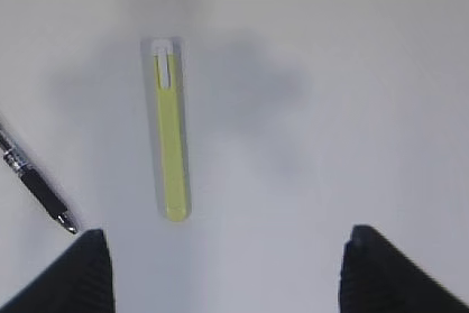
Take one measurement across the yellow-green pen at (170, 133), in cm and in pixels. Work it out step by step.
Actual size: about 12.8 cm
Opposite edges: (163, 40), (178, 221)
Size in the image = sqrt((178 - 163)^2 + (221 - 40)^2) = 182 px
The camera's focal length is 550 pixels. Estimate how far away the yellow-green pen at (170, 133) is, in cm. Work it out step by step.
Depth = focal length * actual size / size in the image = 550 * 12.8 / 182 = 38.7 cm
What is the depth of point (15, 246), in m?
0.383
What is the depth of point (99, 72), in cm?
39.9
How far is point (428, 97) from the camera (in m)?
0.388
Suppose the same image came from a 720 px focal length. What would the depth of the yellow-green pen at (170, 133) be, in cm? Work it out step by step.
Depth = focal length * actual size / size in the image = 720 * 12.8 / 182 = 50.6 cm
